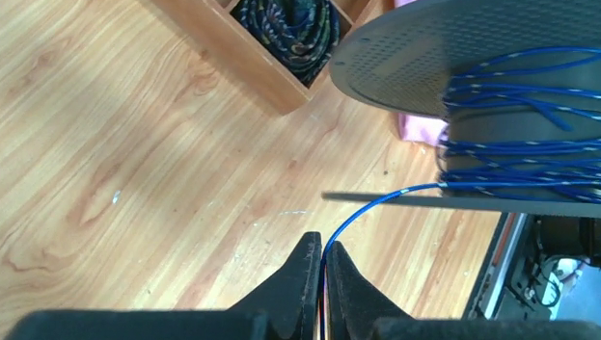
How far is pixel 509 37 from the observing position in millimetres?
145

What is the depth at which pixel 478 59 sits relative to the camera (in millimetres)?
164

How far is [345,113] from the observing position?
40.8 cm

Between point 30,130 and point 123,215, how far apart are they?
0.078m

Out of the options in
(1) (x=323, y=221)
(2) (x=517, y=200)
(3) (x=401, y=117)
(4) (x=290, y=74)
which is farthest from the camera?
(3) (x=401, y=117)

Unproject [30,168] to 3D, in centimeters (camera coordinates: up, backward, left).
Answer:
(0.1, -27.2, 17.1)

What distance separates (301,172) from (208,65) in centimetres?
11.7

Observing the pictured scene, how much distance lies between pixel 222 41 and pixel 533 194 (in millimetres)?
250

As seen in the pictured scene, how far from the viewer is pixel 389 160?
0.426 m

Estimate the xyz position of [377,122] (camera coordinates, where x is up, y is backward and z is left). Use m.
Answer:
(0.048, -0.427, -0.080)

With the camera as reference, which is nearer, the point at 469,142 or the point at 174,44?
the point at 469,142

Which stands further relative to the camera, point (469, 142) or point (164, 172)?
point (164, 172)

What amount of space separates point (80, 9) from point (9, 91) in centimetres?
7.6

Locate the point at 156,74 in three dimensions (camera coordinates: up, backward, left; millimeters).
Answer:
(71, -322, 107)

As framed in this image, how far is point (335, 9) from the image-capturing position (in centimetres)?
35.8

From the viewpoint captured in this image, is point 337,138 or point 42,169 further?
point 337,138

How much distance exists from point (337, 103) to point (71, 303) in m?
0.272

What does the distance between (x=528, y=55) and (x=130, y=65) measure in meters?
0.266

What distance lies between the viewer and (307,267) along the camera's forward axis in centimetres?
11.0

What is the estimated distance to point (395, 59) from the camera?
0.172m

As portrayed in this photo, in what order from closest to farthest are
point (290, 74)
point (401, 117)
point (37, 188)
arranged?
point (37, 188) → point (290, 74) → point (401, 117)

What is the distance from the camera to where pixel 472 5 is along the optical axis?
0.129 metres

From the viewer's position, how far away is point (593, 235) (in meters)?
0.445
